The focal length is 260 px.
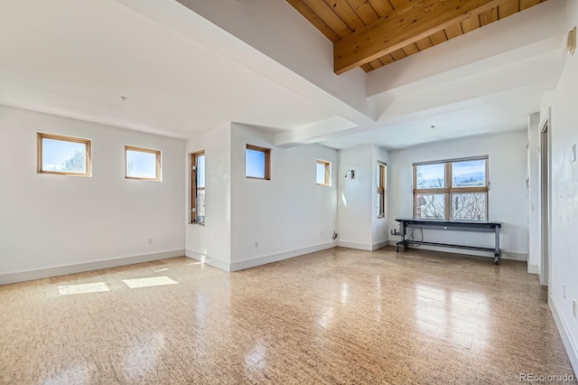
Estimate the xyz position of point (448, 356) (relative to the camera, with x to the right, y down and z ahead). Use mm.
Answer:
(1263, 1299, 2045)

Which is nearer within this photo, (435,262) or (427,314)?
(427,314)

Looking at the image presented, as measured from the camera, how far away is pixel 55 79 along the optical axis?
2914 mm

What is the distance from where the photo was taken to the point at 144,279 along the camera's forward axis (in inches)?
159

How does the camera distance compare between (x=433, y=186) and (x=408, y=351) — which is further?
(x=433, y=186)

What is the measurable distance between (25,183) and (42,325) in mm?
2558

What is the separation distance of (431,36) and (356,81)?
86 centimetres

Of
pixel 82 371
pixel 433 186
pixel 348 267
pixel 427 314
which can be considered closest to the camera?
pixel 82 371

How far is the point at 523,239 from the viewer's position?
205 inches

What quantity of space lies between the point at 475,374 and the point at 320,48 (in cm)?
296

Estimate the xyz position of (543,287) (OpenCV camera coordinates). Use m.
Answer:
(3.50, 1.31, 3.55)

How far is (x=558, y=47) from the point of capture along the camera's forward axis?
219cm

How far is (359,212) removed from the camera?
21.6 feet

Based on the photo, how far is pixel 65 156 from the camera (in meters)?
4.35

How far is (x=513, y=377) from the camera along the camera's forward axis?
1801mm

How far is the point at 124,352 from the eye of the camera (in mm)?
2111

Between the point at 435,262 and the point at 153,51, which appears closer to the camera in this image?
the point at 153,51

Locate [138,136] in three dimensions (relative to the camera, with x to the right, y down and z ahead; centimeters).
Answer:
(-299, -110, 512)

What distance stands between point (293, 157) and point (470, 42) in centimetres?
376

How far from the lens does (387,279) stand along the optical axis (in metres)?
4.03

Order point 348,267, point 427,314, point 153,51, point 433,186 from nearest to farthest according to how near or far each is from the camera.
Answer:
1. point 153,51
2. point 427,314
3. point 348,267
4. point 433,186

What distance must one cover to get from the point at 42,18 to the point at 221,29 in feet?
4.78

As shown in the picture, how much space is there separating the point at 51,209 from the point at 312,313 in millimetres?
4399
